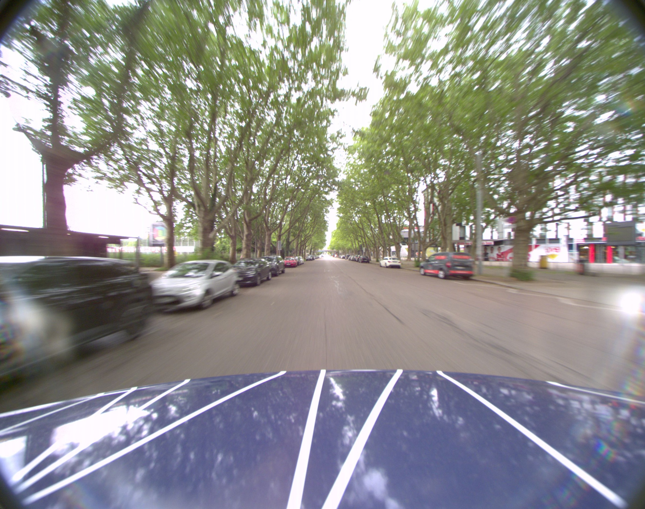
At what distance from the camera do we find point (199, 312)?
6.69 metres

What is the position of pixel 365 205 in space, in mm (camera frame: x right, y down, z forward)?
(8406, -10360, 45430)

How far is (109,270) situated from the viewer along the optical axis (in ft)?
13.9

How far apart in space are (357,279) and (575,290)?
1022cm

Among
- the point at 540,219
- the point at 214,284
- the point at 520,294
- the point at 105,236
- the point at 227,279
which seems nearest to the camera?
the point at 214,284

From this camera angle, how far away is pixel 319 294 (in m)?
9.56

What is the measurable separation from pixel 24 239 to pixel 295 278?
62.6ft

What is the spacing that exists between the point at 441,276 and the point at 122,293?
15476mm

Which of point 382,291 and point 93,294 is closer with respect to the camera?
point 93,294

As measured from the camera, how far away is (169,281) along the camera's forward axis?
7.14 metres

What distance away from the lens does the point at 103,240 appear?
2140cm

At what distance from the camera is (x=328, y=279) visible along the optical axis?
49.6 ft

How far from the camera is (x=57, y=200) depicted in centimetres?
569

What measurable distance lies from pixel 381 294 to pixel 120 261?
2714cm

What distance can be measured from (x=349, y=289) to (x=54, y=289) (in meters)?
9.06

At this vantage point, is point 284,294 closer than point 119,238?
Yes

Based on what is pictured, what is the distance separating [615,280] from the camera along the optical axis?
1291 centimetres

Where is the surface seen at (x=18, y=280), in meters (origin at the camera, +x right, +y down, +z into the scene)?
(-4.00, 0.30, 2.97)

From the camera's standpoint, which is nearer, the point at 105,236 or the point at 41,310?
the point at 41,310

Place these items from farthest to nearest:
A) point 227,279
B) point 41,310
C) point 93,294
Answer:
point 227,279 > point 93,294 > point 41,310

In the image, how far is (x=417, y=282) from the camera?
13442mm

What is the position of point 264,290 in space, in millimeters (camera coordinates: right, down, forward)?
(-2929, 1674, 11262)

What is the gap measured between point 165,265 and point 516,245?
3060 centimetres
